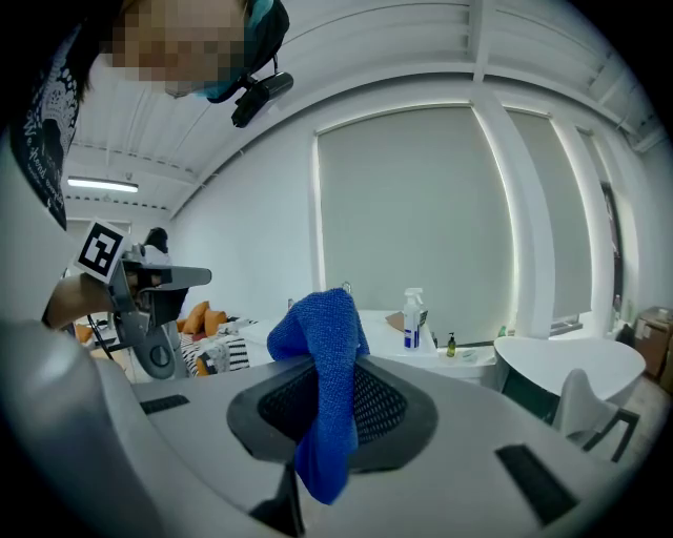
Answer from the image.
> I want to know how far point (308,261) is from the camera. Round it.
1.2 m
> Between point (261,171) and point (300,229), what's closest to the camera?
point (300,229)
> closer one? point (351,405) / point (256,248)
point (351,405)
> How far is point (357,230) from me, looking through this camera? Round it.
1.2 m
> Does point (331,381) fall at a range of less than 0.19 m from the camera? (Y/N)
Y
